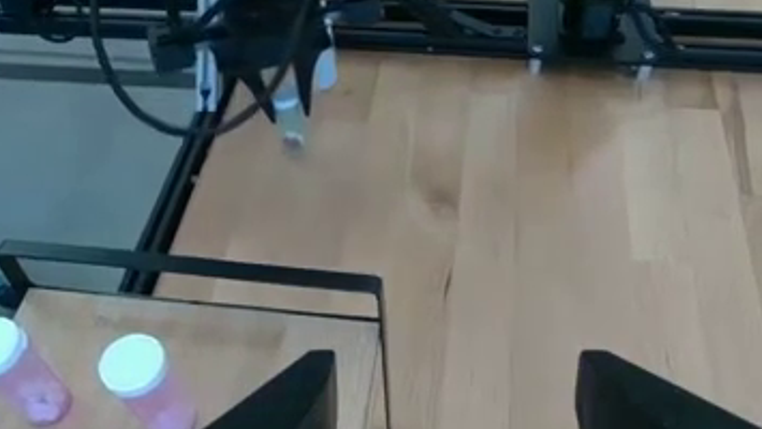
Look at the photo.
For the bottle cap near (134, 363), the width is 27 millimeters.
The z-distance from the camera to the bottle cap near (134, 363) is 283 millimeters.
